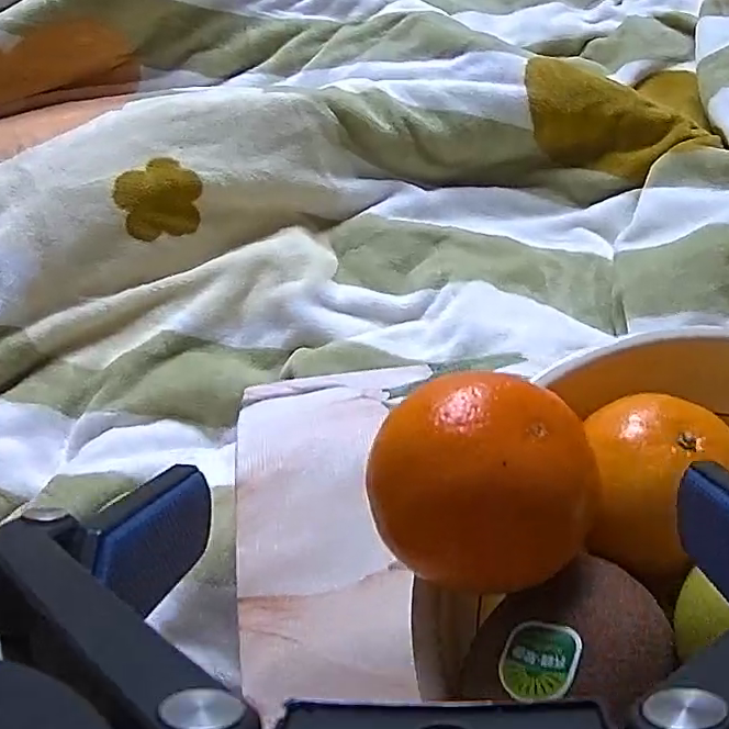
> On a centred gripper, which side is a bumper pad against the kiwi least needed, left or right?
Left.
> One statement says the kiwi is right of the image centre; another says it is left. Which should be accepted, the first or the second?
The first.
